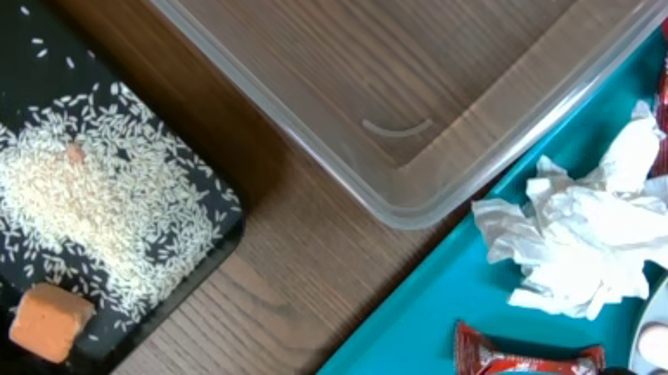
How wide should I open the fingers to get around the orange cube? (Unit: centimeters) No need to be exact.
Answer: 4 cm
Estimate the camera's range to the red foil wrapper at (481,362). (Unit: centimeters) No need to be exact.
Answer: 31 cm
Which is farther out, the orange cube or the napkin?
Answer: the orange cube
